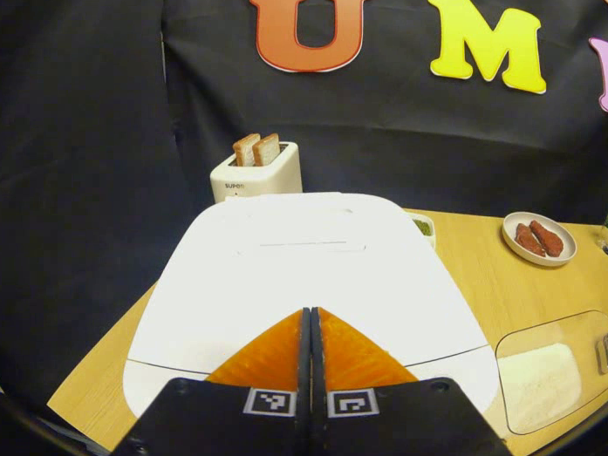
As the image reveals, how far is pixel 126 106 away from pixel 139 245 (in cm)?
44.3

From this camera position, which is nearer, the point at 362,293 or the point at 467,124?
the point at 362,293

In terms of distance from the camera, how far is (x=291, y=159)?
52.6cm

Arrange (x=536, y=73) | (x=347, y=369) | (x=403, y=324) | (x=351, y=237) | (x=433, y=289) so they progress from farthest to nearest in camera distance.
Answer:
(x=536, y=73)
(x=351, y=237)
(x=433, y=289)
(x=403, y=324)
(x=347, y=369)

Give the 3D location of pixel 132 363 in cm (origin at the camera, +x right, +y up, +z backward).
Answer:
(-10.4, -9.6, -12.5)

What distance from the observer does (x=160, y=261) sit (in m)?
0.802

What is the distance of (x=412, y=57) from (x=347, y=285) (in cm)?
63.5

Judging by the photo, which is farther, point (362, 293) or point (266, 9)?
point (266, 9)

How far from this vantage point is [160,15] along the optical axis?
464 mm

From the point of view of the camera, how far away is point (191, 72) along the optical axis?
0.598 m

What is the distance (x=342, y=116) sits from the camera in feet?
2.054

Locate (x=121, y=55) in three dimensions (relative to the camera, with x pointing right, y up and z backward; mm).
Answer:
(-478, 470, -453)

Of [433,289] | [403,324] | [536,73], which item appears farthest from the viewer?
[536,73]

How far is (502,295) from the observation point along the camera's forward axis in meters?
0.362

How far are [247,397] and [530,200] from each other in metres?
0.890

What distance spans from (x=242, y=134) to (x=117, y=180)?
374 millimetres

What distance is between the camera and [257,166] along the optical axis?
1.573 feet

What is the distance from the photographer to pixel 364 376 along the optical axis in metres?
0.089

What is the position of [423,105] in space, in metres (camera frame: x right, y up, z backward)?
(0.290, 0.335, -0.569)

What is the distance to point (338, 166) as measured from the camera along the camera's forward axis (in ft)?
2.303

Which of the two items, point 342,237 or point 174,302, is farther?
point 342,237

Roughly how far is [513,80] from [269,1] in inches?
26.75

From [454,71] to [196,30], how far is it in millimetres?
691
